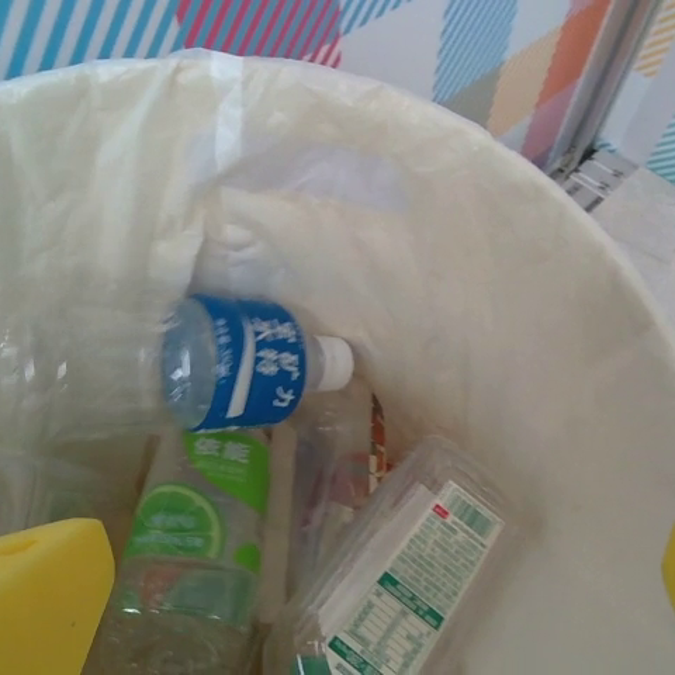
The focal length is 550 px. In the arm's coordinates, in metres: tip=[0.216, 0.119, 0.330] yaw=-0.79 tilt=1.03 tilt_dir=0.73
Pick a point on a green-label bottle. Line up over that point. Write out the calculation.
Green-label bottle: at (196, 522)
Going straight down, the gripper lands at: (342, 657)
Error right in the image: about -0.065 m
Error up in the image: about 0.039 m
Image right, in the arm's axes = (cos(yaw), sin(yaw)) = (cos(-0.79), sin(-0.79)) = (0.704, -0.710)
Image up, in the arm's axes = (-sin(yaw), cos(yaw)) = (0.710, 0.704)
Move = error right * image right + error up * image up = -0.065 * (0.704, -0.710) + 0.039 * (0.710, 0.704) = (-0.018, 0.074) m
Target = tip + move = (0.216, 0.119) + (-0.018, 0.074) = (0.198, 0.193) m
Length of the move = sqrt((-0.018)^2 + 0.074^2) = 0.076 m
Already lined up (within 0.02 m)? 0.076 >= 0.02, so no
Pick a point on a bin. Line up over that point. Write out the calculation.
Bin: at (602, 311)
Going straight down, the gripper lands at: (342, 657)
Error right in the image: about 0.065 m
Error up in the image: about 0.072 m
Image right, in the arm's axes = (cos(yaw), sin(yaw)) = (cos(-0.79), sin(-0.79)) = (0.704, -0.710)
Image up, in the arm's axes = (-sin(yaw), cos(yaw)) = (0.710, 0.704)
Move = error right * image right + error up * image up = 0.065 * (0.704, -0.710) + 0.072 * (0.710, 0.704) = (0.097, 0.005) m
Target = tip + move = (0.216, 0.119) + (0.097, 0.005) = (0.313, 0.124) m
Length of the move = sqrt(0.097^2 + 0.005^2) = 0.097 m
Already lined up (within 0.02 m)? 0.097 >= 0.02, so no
